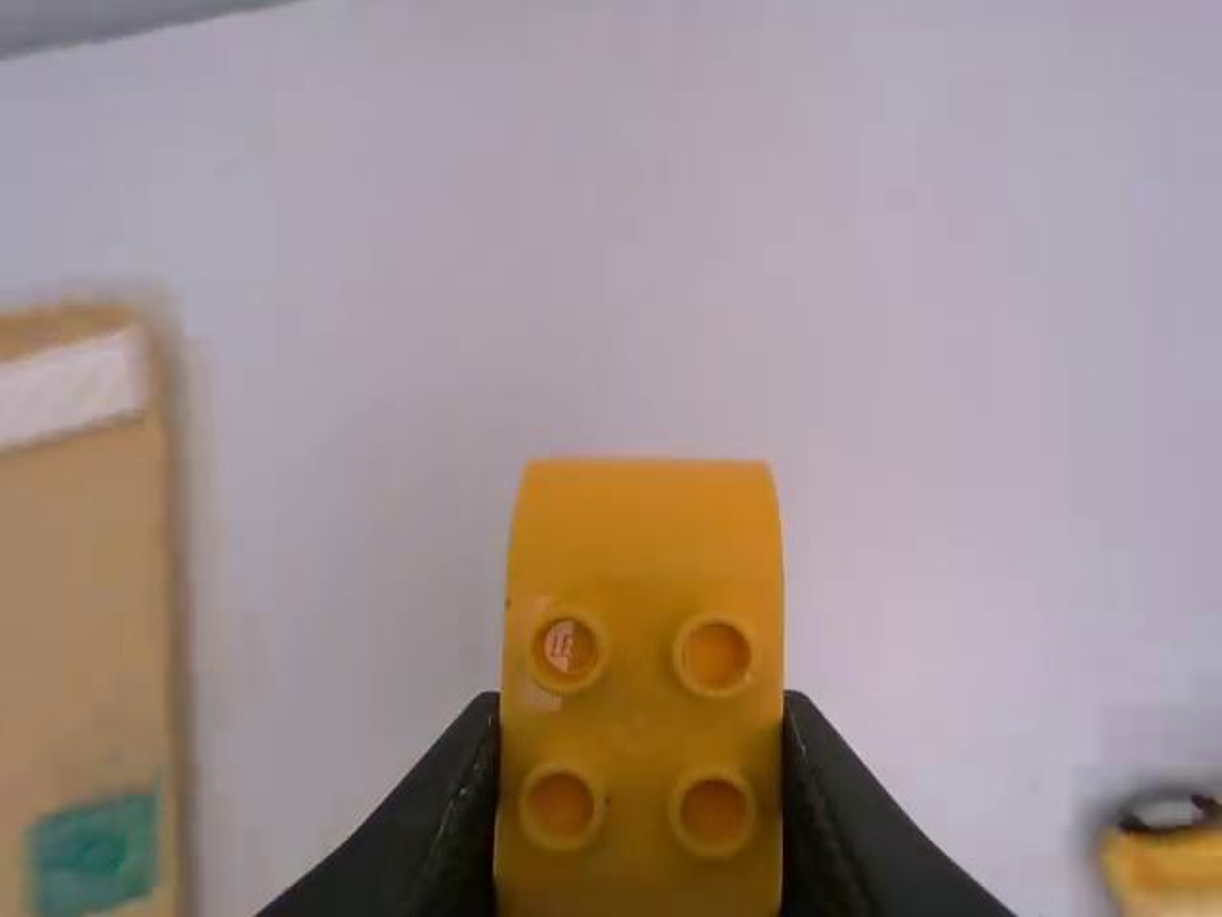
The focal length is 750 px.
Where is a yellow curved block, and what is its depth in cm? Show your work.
Pixel: (642, 663)
Endpoints: (503, 687), (781, 690)
Size in pixels = √((781 - 503)² + (690 - 687)²) = 278 px
Physical size ≈ 3.2 cm
Distance = focal length × physical size / size in pixels = 750 × 3.2 / 278 = 8.6 cm
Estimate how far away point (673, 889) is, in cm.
8.3
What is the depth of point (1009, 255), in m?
0.274
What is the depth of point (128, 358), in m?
0.280
